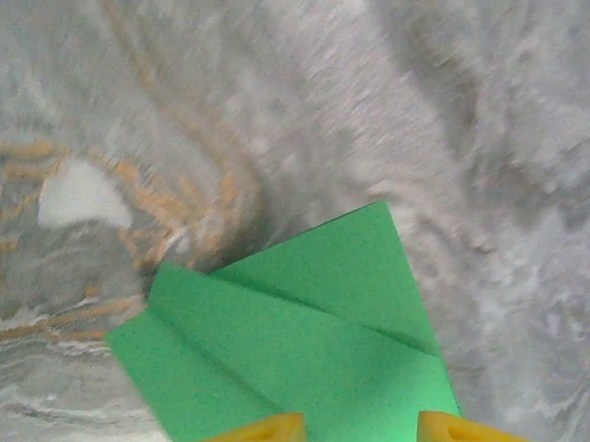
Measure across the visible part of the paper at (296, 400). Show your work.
Actual span ≈ 8.7 cm
Opposite edges: (174, 440), (440, 355)
Span in the image = √((440 - 174)² + (440 - 355)²) = 279 px
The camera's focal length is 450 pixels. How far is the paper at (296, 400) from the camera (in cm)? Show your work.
Distance = focal length × actual span / span in the image = 450 × 8.7 / 279 = 14.0 cm
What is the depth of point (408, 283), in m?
0.145
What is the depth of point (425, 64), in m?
0.211
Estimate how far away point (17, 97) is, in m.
0.101
